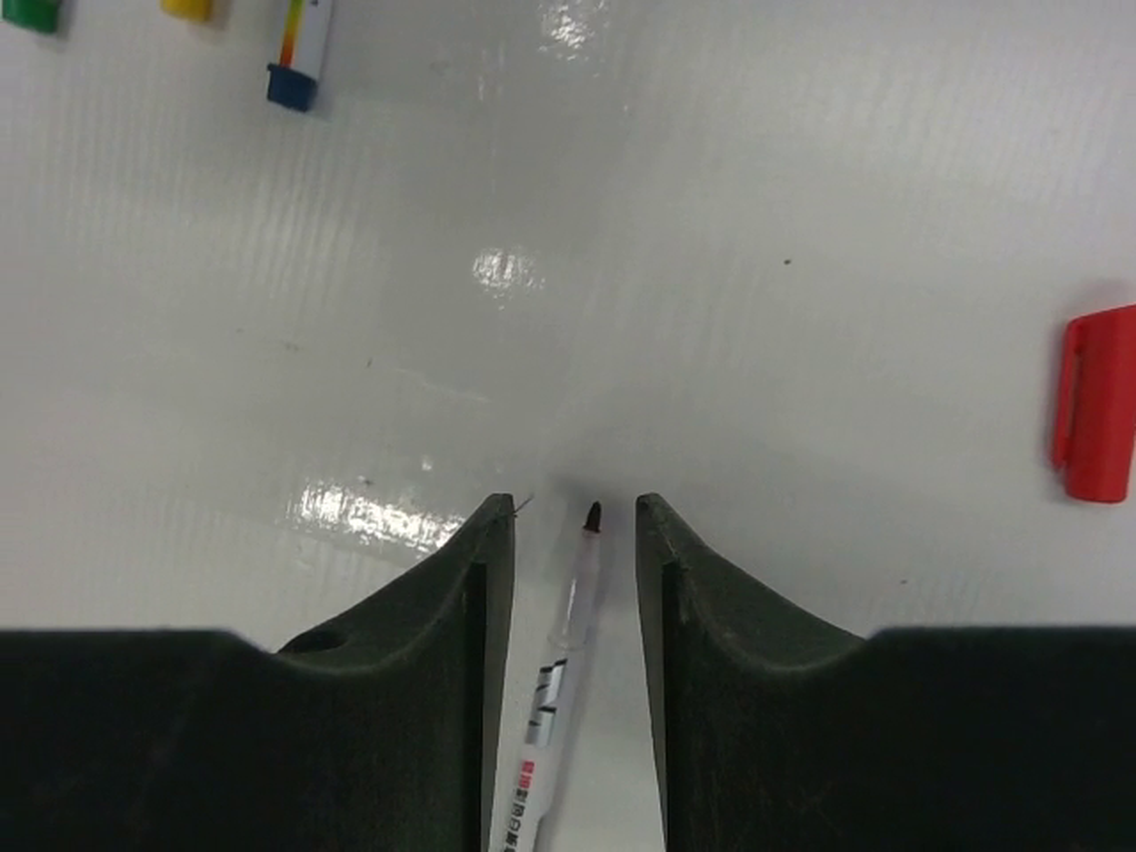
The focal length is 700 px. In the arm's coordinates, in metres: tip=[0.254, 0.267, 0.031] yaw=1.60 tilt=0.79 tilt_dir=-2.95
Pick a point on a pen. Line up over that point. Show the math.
Pen: pixel (542, 753)
Where the gripper would land: (587, 492)
Error right in the image ≈ -0.011 m
Error up in the image ≈ -0.067 m
Image right, in the arm's axes = (cos(yaw), sin(yaw)) = (cos(1.60), sin(1.60)) = (-0.029, 1.000)
Image up, in the arm's axes = (-sin(yaw), cos(yaw)) = (-1.000, -0.029)
Move = error right × image right + error up × image up = -0.011 × (-0.029, 1.000) + (-0.067) × (-1.000, -0.029) = (0.067, -0.009) m
New position = tip + move = (0.254, 0.267) + (0.067, -0.009) = (0.321, 0.258) m
Length of the move = √(0.067² + (-0.009)²) = 0.068 m
Lined up before moving (within 0.02 m)? 0.068 ≥ 0.02, so no
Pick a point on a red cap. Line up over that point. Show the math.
Red cap: pixel (1094, 430)
Where the gripper would land: (587, 492)
Error right in the image ≈ 0.108 m
Error up in the image ≈ 0.017 m
Image right, in the arm's axes = (cos(yaw), sin(yaw)) = (cos(1.60), sin(1.60)) = (-0.029, 1.000)
Image up, in the arm's axes = (-sin(yaw), cos(yaw)) = (-1.000, -0.029)
Move = error right × image right + error up × image up = 0.108 × (-0.029, 1.000) + 0.017 × (-1.000, -0.029) = (-0.020, 0.108) m
New position = tip + move = (0.254, 0.267) + (-0.020, 0.108) = (0.234, 0.375) m
Length of the move = √((-0.020)² + 0.108²) = 0.110 m
Lined up before moving (within 0.02 m)? 0.110 ≥ 0.02, so no
